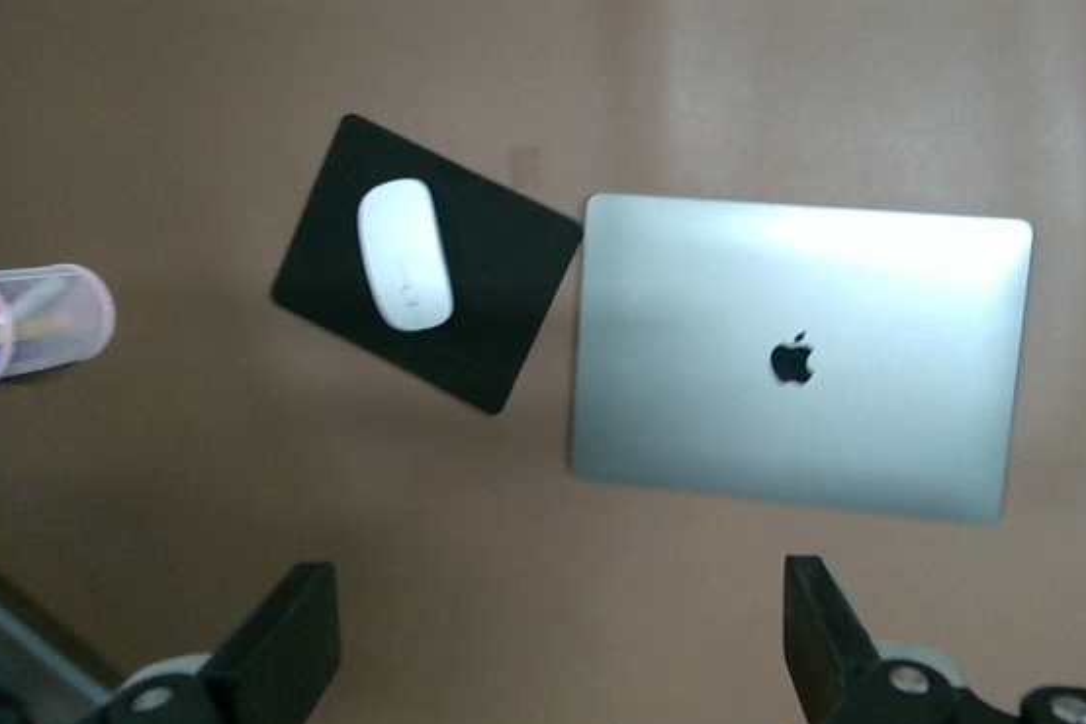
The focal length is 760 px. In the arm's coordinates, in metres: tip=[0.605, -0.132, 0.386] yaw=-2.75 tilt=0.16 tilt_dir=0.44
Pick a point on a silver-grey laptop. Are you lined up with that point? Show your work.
Silver-grey laptop: at (783, 353)
Spot straight below the gripper: (683, 323)
Gap right in the picture: about 0.071 m
Gap up in the picture: about -0.020 m
Picture right, in the arm's axes = (cos(yaw), sin(yaw)) = (cos(-2.75), sin(-2.75)) = (-0.924, -0.382)
Picture up, in the arm's axes = (-sin(yaw), cos(yaw)) = (0.382, -0.924)
Move = gap right * picture right + gap up * picture up = 0.071 * (-0.924, -0.382) + (-0.020) * (0.382, -0.924) = (-0.073, -0.009) m
Target = tip + move = (0.605, -0.132) + (-0.073, -0.009) = (0.532, -0.141) m
Length of the move = sqrt((-0.073)^2 + (-0.009)^2) = 0.074 m
Lined up (within 0.02 m)? 0.074 >= 0.02, so no
